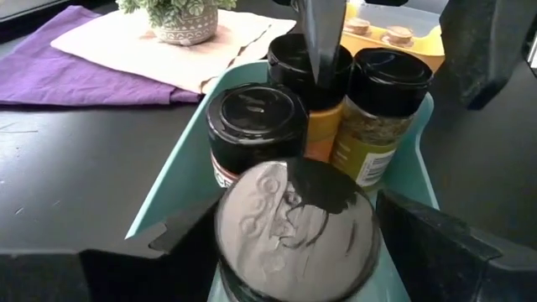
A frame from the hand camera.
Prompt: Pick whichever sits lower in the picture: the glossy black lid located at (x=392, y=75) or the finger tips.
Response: the finger tips

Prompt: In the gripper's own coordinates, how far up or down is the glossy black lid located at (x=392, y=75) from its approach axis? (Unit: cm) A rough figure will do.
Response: up: 5

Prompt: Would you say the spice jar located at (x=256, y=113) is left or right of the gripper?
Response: left

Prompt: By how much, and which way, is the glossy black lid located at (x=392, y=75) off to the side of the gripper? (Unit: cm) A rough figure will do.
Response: right: 5

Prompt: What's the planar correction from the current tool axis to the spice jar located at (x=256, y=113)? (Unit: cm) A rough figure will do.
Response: left: 2 and up: 3

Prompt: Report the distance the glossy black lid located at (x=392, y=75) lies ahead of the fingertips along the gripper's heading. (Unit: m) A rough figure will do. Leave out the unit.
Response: 0.05

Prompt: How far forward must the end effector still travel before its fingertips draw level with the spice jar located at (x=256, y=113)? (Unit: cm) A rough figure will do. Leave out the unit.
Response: 2

